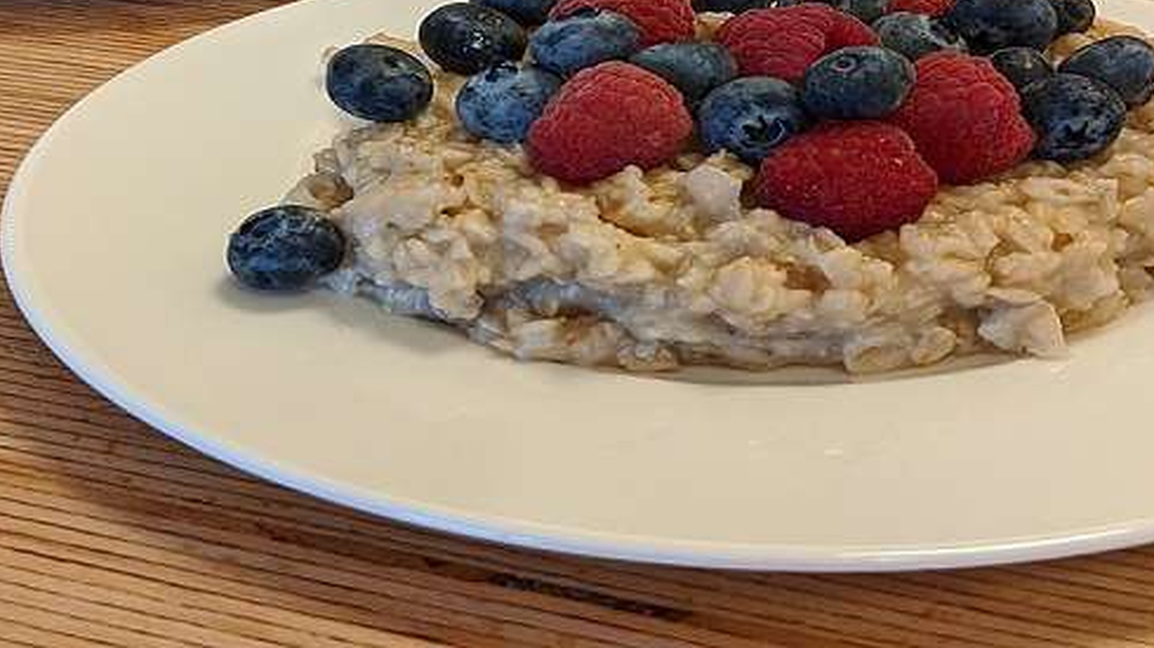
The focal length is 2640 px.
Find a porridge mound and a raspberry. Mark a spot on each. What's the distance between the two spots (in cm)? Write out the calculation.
Porridge mound: pixel (785, 269), depth ≈ 32.9 cm
Raspberry: pixel (849, 177), depth ≈ 33.3 cm
Difference in the image plane ≈ 1.4 cm
Depth difference = 33.3 - 32.9 = 0.4 cm
Straight-line distance = √(difference in the image plane² + depth difference²) = √(1.4² + 0.4²) = 1.5 cm
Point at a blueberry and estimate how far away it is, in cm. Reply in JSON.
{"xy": [283, 248], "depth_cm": 33.8}
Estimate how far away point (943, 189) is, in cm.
34.7
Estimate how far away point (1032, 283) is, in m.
0.33
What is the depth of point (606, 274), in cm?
32.6
